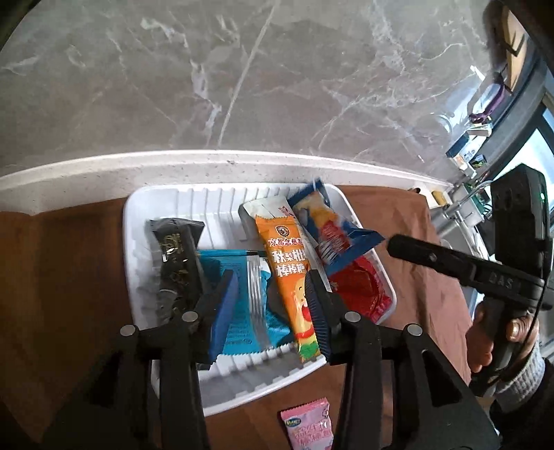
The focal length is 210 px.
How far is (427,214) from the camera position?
1.711 ft

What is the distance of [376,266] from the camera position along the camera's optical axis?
27.3 cm

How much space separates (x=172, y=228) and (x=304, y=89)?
0.597 feet

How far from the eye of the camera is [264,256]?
0.19 m

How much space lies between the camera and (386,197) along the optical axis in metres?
0.45

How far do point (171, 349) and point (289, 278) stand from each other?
13.4 cm

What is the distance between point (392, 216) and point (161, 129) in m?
0.46

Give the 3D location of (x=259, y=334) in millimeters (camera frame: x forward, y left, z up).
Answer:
(156, 9, -88)

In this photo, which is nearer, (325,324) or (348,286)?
(325,324)

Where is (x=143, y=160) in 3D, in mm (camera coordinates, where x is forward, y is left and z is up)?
(171, 122, 62)

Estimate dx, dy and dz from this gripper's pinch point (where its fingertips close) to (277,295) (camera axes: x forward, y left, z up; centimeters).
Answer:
(4.7, -0.5, -2.6)

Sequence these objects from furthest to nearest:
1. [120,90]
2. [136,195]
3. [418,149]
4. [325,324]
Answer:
[418,149], [136,195], [120,90], [325,324]

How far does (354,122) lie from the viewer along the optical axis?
0.24 m

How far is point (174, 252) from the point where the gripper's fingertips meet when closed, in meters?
0.09

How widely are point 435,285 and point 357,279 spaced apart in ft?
1.09

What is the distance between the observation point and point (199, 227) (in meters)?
0.20

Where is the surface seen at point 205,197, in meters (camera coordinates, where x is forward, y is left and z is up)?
(0.225, 0.072, 0.030)

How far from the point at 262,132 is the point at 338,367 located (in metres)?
0.28

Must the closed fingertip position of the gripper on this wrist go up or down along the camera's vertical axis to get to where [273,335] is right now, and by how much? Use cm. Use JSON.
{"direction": "down", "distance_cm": 5.5}

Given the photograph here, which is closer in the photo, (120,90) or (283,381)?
(120,90)

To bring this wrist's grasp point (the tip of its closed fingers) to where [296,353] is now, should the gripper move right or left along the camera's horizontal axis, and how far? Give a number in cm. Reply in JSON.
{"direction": "right", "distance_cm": 2.5}

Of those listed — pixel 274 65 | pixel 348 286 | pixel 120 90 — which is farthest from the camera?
pixel 348 286

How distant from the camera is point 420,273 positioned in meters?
0.35

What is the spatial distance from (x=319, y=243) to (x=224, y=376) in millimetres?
164

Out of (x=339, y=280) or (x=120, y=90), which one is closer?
(x=120, y=90)

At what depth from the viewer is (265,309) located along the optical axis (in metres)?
0.16

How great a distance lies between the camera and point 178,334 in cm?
6.4
